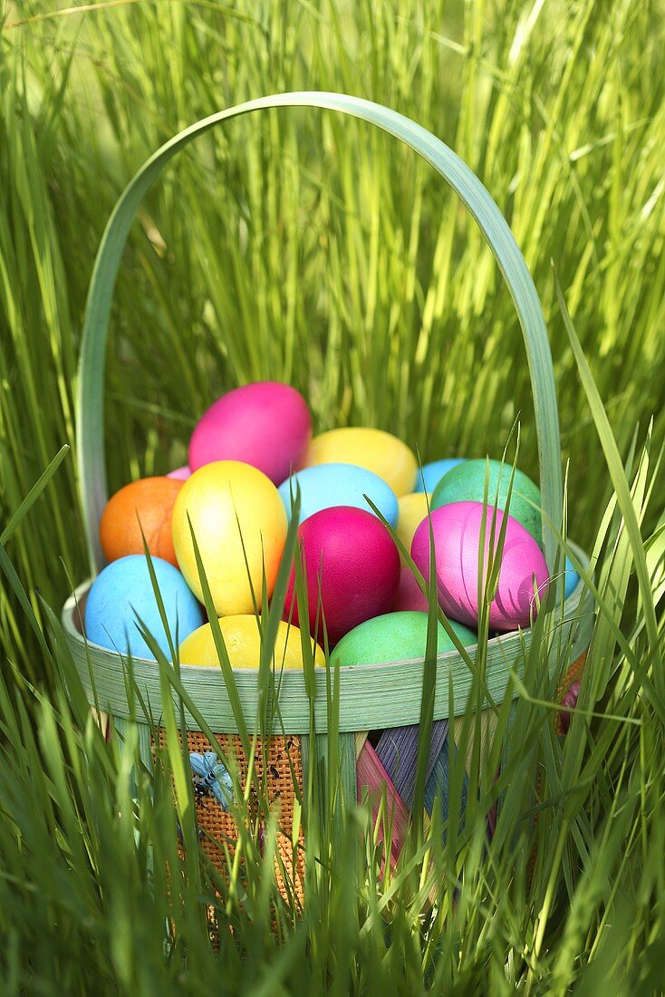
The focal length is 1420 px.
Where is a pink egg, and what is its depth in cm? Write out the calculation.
Position in the image: (466, 560)
Edge pixels: (425, 519), (535, 609)
Span in pixels = √((535 − 425)² + (609 − 519)²) = 142 px
True span ≈ 5.3 cm
Distance = focal length × true span ÷ span in pixels = 1420 × 5.3 ÷ 142 = 53.0 cm
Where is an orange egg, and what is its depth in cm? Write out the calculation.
Position in the image: (139, 517)
Edge pixels: (109, 559), (171, 479)
Span in pixels = √((171 − 109)² + (559 − 479)²) = 101 px
True span ≈ 4.2 cm
Distance = focal length × true span ÷ span in pixels = 1420 × 4.2 ÷ 101 = 59.0 cm
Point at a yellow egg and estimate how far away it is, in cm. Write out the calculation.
Position in the image: (221, 532)
Edge pixels: (226, 460), (236, 612)
Span in pixels = √((236 − 226)² + (612 − 460)²) = 152 px
True span ≈ 5.8 cm
Distance = focal length × true span ÷ span in pixels = 1420 × 5.8 ÷ 152 = 54.2 cm
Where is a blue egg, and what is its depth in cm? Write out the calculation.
Position in the image: (339, 490)
Edge pixels: (279, 486), (395, 495)
Span in pixels = √((395 − 279)² + (495 − 486)²) = 116 px
True span ≈ 4.7 cm
Distance = focal length × true span ÷ span in pixels = 1420 × 4.7 ÷ 116 = 57.5 cm
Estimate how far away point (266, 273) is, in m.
0.691
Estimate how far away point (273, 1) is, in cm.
65.2
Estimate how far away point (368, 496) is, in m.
0.576
